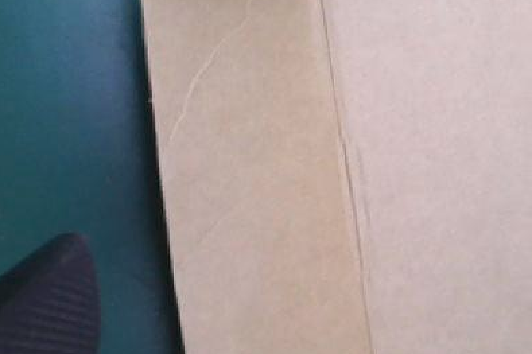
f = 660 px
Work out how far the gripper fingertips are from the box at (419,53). 21.7 centimeters in a straight line.
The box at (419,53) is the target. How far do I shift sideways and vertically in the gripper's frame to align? It's 5.3 centimeters right and 2.1 centimeters down.
